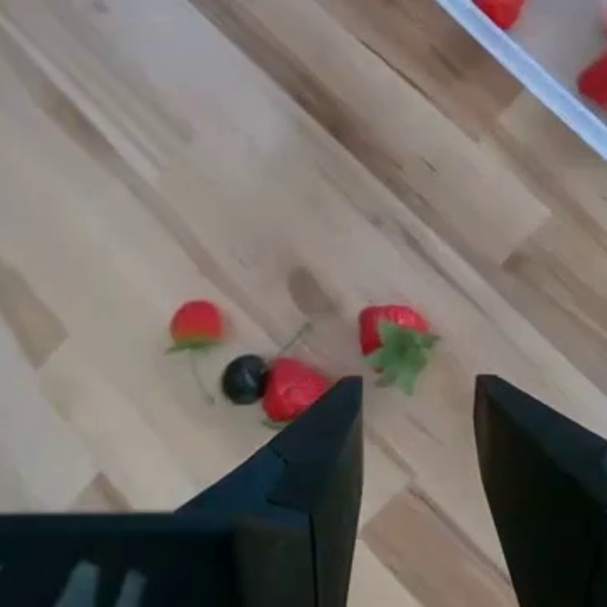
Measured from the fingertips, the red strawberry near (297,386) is 15 cm away.
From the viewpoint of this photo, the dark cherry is 27 cm away.
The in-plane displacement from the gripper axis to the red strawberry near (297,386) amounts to 5 cm left and 7 cm down.
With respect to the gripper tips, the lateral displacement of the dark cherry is 7 cm left.
